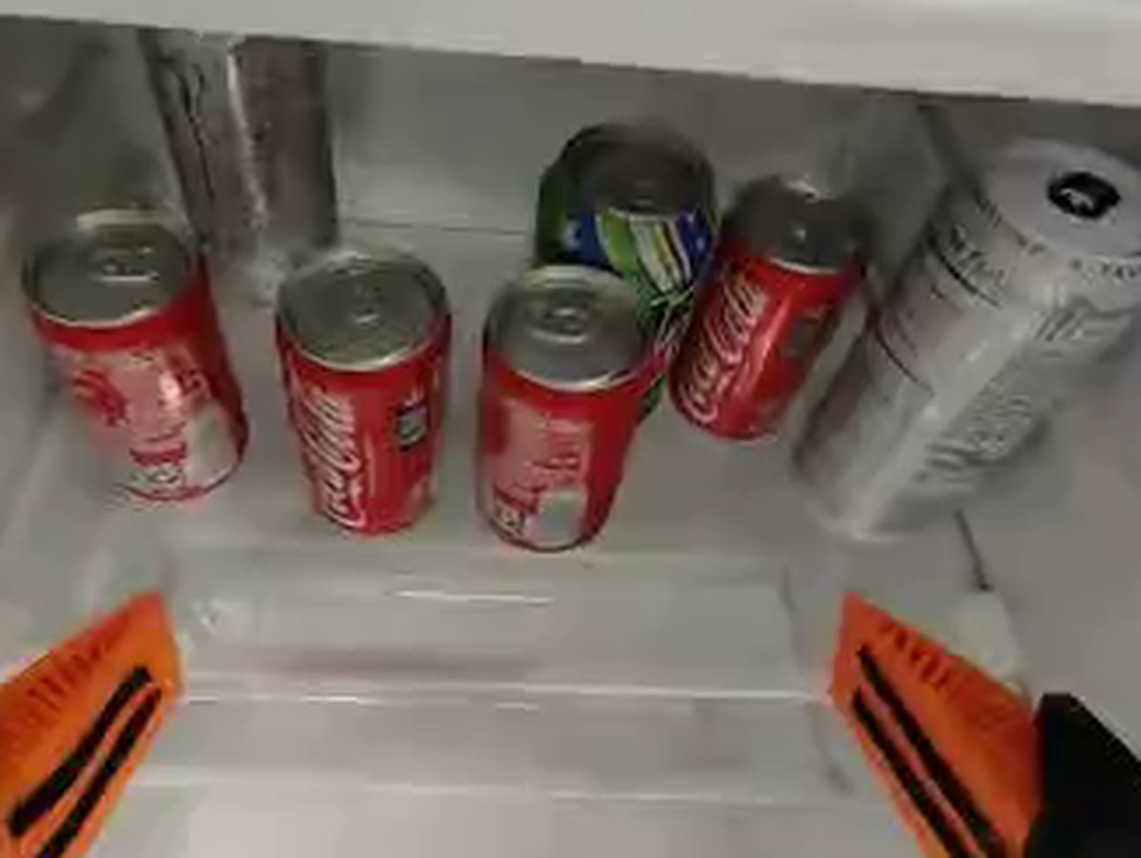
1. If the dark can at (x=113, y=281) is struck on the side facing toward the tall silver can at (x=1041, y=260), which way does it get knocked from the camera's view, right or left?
left
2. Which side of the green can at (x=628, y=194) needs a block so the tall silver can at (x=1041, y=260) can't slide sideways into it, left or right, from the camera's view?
right
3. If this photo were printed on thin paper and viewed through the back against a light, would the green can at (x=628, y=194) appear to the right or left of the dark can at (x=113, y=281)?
left
